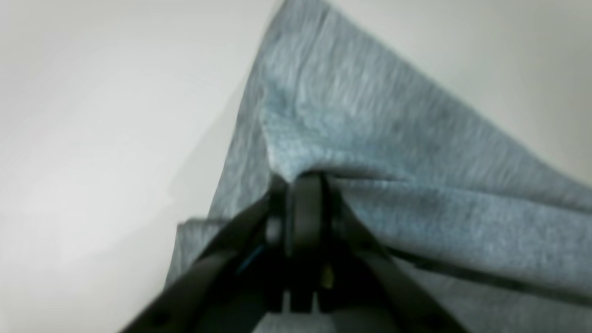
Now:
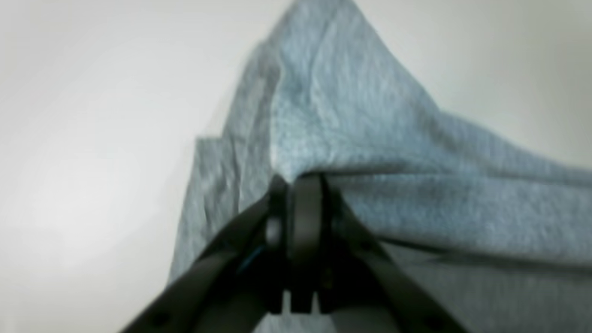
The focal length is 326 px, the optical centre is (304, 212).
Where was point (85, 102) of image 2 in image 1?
[15, 200]
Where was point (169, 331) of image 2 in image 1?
on the gripper
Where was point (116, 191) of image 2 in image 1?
[53, 300]
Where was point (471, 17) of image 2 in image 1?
[457, 90]
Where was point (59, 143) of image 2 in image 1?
out of view
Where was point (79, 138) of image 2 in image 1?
[8, 241]
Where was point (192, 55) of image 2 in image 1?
[144, 142]
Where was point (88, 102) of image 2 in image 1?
[19, 200]
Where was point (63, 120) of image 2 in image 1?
out of view
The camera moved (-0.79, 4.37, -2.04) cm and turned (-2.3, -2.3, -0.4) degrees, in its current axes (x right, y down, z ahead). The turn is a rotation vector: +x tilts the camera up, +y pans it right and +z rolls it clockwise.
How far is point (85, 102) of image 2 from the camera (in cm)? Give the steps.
Match in image 1: (15, 200)
Lens distortion: small
Without the rotation = (15, 200) rotated by (2.3, 2.3, 0.4) degrees = (37, 186)
Shift in y = 186 - 102 = 84 px
Pixels from centre = 186 - 212 = -26 px
Depth = (focal length * move down - pixels from centre * move ahead) / shift = (326 * 4.37 - (-26) * (-2.04)) / 84 = (1424.62 - 53.04) / 84 = 1371.58 / 84 = 16.3 cm
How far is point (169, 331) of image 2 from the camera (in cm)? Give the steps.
Match in image 1: it moves with the camera, so can't triangulate
Depth: about 6.0 cm
